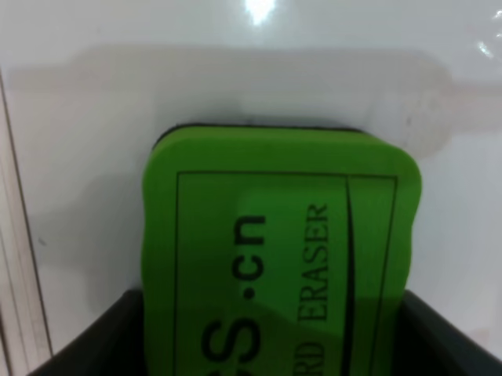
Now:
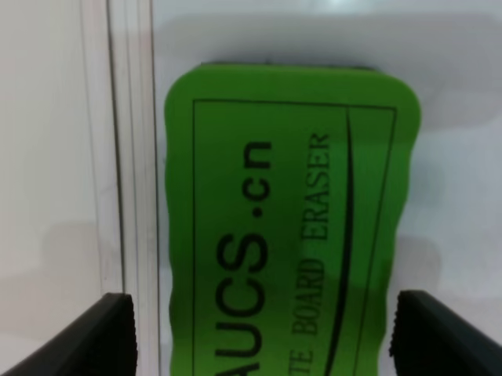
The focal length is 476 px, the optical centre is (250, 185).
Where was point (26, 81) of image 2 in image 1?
out of view
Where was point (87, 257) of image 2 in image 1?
out of view
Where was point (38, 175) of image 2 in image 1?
out of view
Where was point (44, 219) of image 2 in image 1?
out of view
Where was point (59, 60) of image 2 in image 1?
out of view
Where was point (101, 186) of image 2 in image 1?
out of view
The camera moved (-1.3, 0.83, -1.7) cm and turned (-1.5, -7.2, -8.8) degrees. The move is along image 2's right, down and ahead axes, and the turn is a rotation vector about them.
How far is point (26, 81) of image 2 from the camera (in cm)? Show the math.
In image 1: out of view, so can't triangulate
Estimated depth: about 14.2 cm
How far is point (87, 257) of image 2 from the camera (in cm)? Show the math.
In image 1: out of view, so can't triangulate
Estimated depth: about 16.2 cm
